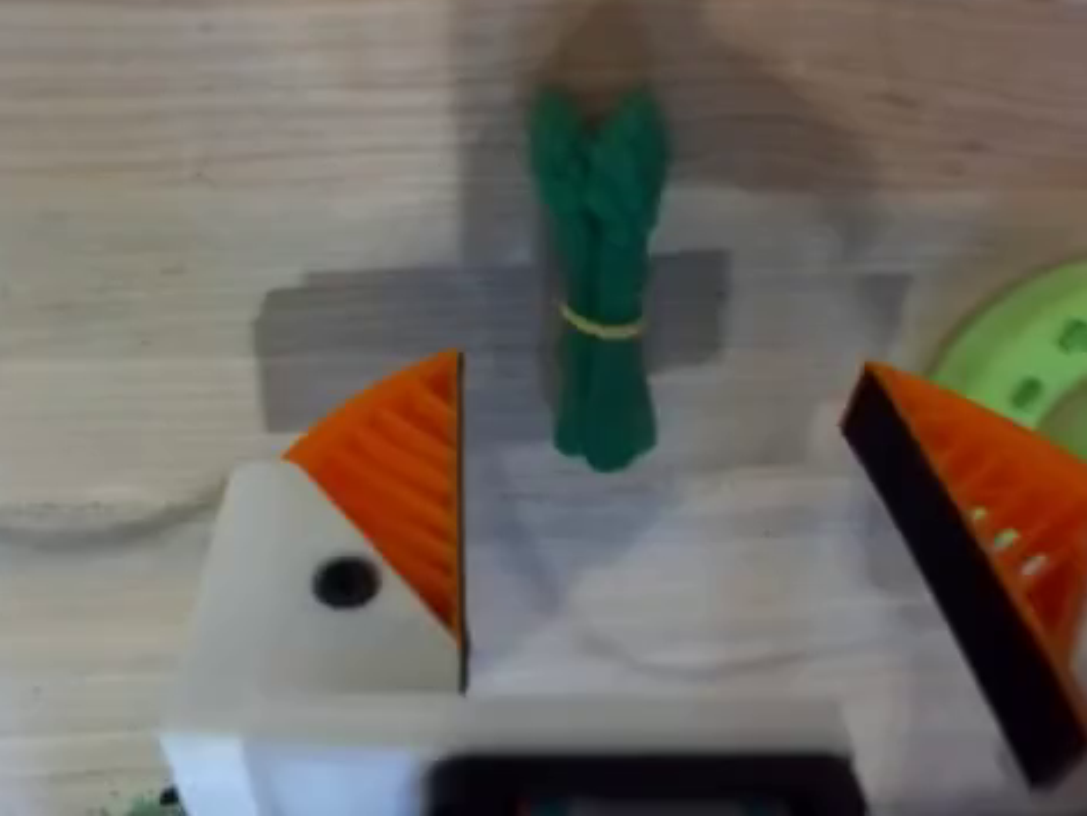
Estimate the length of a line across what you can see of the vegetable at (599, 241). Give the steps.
Physical size: about 9.4 cm
Edges: (599, 117), (599, 471)
Size in pixels = 471 - 117 = 354 px
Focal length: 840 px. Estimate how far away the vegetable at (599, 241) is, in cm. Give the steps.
Depth = focal length * physical size / size in pixels = 840 * 9.4 / 354 = 22.3 cm
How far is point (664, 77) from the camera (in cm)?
21.5
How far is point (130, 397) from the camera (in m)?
0.23
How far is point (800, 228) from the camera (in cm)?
23.4
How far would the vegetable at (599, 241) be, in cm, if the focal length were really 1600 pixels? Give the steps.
Depth = focal length * physical size / size in pixels = 1600 * 9.4 / 354 = 42.5 cm
